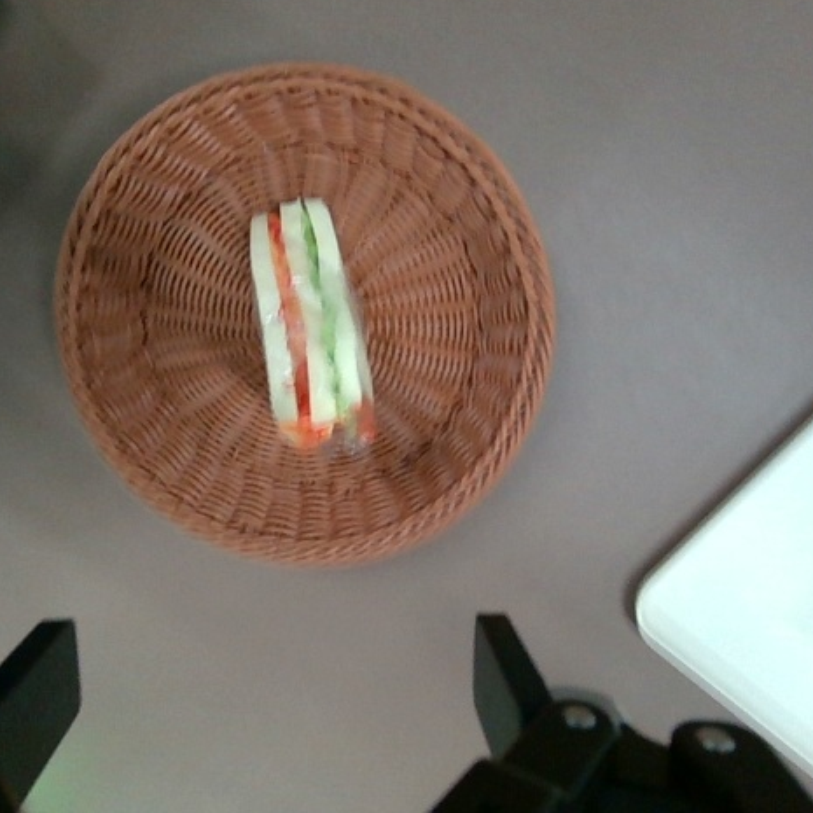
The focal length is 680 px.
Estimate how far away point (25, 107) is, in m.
0.43
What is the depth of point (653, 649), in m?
0.49
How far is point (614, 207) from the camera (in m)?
0.42
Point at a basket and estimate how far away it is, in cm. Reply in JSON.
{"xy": [439, 236], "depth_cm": 41.9}
